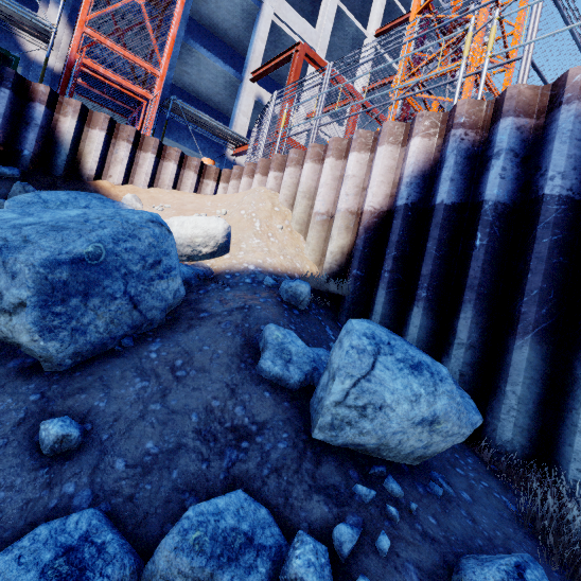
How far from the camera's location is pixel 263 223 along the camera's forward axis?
541 cm

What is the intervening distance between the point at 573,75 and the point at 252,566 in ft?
14.7

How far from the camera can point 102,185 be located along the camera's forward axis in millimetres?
6413

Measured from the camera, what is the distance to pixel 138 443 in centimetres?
188

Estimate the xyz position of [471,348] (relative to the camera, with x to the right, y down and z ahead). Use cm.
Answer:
(176, 55, 341)

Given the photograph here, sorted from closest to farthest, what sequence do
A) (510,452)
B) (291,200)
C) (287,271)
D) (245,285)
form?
1. (510,452)
2. (245,285)
3. (287,271)
4. (291,200)

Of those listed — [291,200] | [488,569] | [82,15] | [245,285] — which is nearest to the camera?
[488,569]

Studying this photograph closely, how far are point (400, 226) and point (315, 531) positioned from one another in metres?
3.42

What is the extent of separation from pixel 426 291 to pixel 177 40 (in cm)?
1647

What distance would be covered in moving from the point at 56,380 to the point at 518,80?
611 cm

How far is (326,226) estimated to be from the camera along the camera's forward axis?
5.29m

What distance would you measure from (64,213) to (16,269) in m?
0.72

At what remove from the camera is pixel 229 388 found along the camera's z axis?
235 centimetres

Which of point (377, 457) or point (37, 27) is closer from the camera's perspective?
point (377, 457)

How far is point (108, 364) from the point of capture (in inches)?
92.0

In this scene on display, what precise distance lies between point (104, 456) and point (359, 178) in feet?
14.7

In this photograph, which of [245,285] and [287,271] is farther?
[287,271]

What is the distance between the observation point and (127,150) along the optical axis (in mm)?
6673

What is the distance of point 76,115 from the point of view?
603cm

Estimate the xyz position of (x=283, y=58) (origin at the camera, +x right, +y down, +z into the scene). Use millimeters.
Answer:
(-324, -10330, 14695)

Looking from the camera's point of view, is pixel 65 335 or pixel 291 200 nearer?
pixel 65 335

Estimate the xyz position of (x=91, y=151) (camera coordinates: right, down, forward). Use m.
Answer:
(-3.84, -2.70, 6.30)

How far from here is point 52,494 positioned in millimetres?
1578
